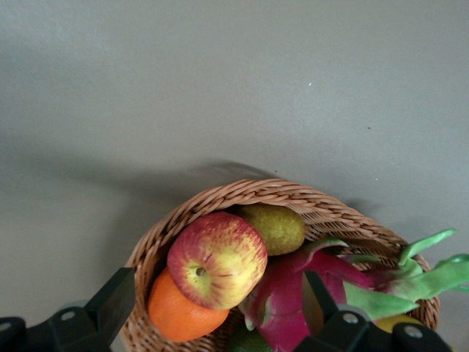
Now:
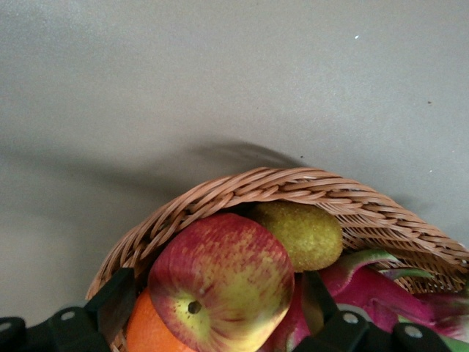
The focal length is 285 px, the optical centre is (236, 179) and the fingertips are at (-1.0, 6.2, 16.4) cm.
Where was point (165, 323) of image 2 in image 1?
[179, 288]
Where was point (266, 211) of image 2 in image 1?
[248, 211]
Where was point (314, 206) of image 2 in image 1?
[283, 207]
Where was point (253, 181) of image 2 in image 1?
[237, 189]
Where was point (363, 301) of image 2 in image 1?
[319, 273]
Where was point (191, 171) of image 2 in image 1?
[193, 184]
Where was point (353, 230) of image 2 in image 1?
[318, 226]
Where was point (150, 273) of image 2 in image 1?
[169, 254]
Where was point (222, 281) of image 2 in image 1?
[217, 251]
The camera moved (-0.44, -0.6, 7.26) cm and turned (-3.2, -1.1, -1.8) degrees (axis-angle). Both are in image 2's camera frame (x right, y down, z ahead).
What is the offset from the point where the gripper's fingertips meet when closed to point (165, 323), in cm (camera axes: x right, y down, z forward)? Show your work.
Same point in image 1: (179, 288)
Lens distortion: small
Without the rotation = (179, 288) rotated by (3.2, 1.1, 1.8) degrees = (183, 268)
Parallax in y = 268 − 323 = -55 px
Pixels from centre = 268 − 179 = 89 px
Depth = (focal length × move down − pixels from centre × move ahead) / parallax = (285 × (-0.6) − 89 × 7.26) / (-55) = (-171 − 646.14) / (-55) = -817.14 / (-55) = 14.9 cm
Right of the camera = (x − centre x) × depth / focal length = (165 − 236) × 14.9 / 285 = -3.7 cm
Down from the camera = (y − centre y) × depth / focal length = (323 − 179) × 14.9 / 285 = 7.5 cm
Offset = (right, down, depth) − fingertips = (-3.7, 7.5, 14.9) − (-1.0, 6.2, 16.4) = (-2.7, 1.3, -1.5) cm
Between the fingers? maybe
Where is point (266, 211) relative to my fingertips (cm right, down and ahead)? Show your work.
Same point in image 1: (248, 211)
Lens distortion: small
Without the rotation = (248, 211) rotated by (3.2, 1.1, 1.8) degrees = (253, 195)
Parallax in y = 195 − 211 = -16 px
Pixels from centre = 195 − 179 = 16 px
Depth = (focal length × move down − pixels from centre × move ahead) / parallax = (285 × (-0.6) − 16 × 7.26) / (-16) = (-171 − 116.16) / (-16) = -287.16 / (-16) = 17.9 cm
Right of the camera = (x − centre x) × depth / focal length = (266 − 236) × 17.9 / 285 = 1.9 cm
Down from the camera = (y − centre y) × depth / focal length = (211 − 179) × 17.9 / 285 = 2.0 cm
Offset = (right, down, depth) − fingertips = (1.9, 2.0, 17.9) − (-1.0, 6.2, 16.4) = (2.9, -4.2, 1.5) cm
Between the fingers? no
